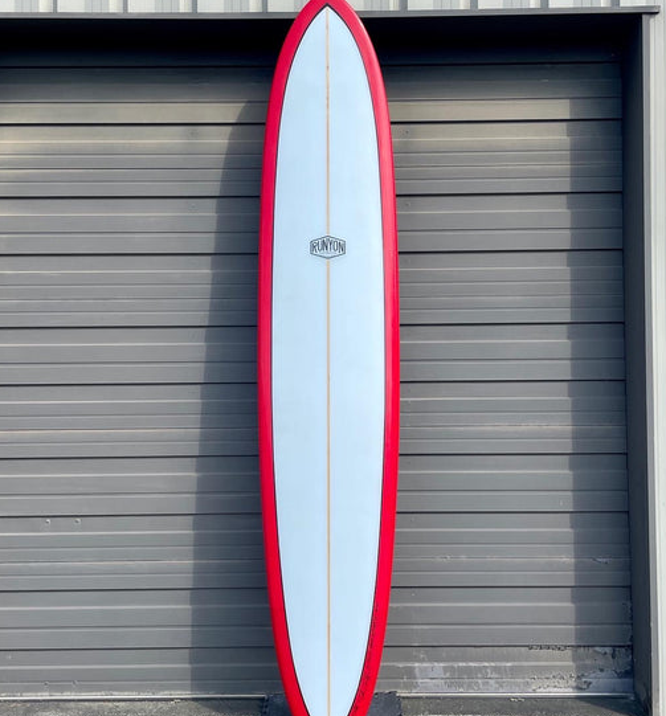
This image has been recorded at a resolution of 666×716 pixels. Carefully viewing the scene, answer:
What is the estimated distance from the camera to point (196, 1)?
2595mm

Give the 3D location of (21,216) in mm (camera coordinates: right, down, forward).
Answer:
(-1207, -549, 2744)

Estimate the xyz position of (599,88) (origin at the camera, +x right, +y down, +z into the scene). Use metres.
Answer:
(1.03, -1.04, 2.79)

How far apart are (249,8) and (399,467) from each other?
1.78 m

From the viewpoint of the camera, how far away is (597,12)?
259 cm

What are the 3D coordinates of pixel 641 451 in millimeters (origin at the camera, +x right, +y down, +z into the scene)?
(1118, 342, 2585)

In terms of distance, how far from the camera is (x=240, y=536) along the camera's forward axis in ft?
8.80

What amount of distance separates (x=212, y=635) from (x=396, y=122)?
2100 mm

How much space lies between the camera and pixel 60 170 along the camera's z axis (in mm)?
2754

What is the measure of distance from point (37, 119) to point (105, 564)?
174cm

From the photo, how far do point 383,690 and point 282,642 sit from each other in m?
0.53

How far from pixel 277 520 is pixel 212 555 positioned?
1.41 feet

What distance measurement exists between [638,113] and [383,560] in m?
1.86

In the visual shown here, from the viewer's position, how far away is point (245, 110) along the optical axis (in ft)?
9.08

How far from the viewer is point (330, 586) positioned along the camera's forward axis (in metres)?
2.38

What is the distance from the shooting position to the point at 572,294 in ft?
9.04

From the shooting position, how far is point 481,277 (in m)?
2.76

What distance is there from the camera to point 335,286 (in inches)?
96.7
